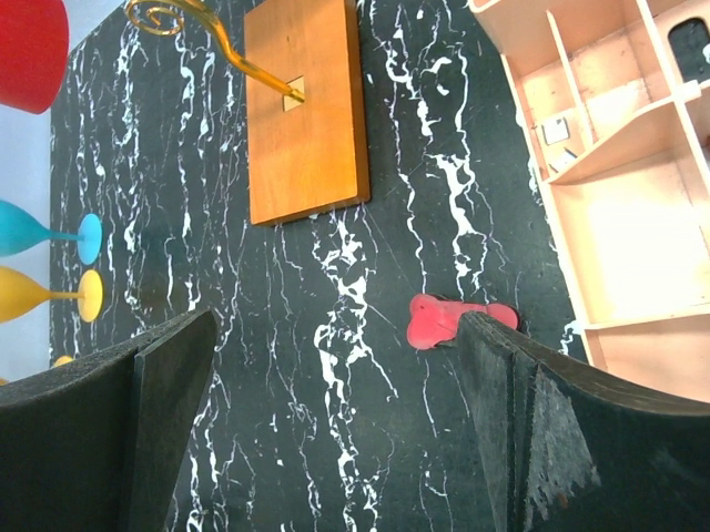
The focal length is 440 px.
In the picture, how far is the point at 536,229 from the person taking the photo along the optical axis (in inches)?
10.74

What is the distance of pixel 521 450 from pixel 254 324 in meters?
0.346

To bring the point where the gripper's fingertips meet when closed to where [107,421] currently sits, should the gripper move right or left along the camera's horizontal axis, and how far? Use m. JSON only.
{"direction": "left", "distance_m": 0.041}

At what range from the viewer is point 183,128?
50.8 cm

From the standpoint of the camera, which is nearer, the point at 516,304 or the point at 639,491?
the point at 639,491

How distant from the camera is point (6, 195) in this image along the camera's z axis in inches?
27.82

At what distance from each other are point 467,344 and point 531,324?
0.152 meters

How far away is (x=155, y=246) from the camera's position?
20.69 inches

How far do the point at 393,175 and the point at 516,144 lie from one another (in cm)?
9.3

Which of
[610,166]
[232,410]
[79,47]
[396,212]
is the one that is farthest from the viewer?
[79,47]

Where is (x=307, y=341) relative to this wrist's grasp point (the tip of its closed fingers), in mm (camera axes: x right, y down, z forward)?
(-33, 45, 227)

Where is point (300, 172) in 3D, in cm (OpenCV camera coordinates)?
(-4.7, -8.2, 36.6)

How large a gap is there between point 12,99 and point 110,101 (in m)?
0.387

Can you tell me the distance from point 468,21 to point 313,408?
32.2cm

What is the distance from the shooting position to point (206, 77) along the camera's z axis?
48.6 cm

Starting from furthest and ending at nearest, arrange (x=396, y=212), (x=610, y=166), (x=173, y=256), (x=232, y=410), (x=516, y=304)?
(x=173, y=256), (x=232, y=410), (x=396, y=212), (x=516, y=304), (x=610, y=166)

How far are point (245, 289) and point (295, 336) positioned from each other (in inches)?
3.11

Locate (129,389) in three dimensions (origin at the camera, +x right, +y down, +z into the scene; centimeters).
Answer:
(-4.9, 2.6, 9.4)

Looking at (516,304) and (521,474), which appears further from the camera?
(516,304)

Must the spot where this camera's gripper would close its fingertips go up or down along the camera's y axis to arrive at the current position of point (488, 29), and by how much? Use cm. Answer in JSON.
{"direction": "up", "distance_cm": 14.2}

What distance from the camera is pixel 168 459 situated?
0.372ft

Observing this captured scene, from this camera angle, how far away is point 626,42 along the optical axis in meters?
0.239

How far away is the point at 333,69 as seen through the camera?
0.351m

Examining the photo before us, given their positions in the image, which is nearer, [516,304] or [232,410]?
[516,304]

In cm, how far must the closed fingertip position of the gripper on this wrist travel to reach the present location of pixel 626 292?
16.4

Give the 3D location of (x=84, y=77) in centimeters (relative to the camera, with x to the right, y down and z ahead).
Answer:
(-42.5, -30.3, 67.6)

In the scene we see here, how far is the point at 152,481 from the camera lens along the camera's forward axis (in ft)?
0.341
